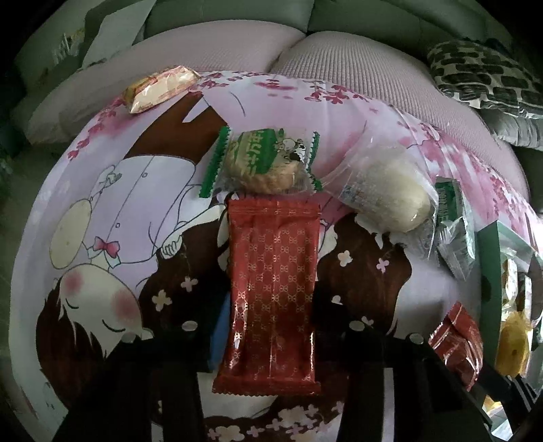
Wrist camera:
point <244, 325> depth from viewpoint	104 millimetres
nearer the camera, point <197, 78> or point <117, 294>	point <117, 294>
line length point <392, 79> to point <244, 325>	425 millimetres
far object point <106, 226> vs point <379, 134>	point <379, 134>
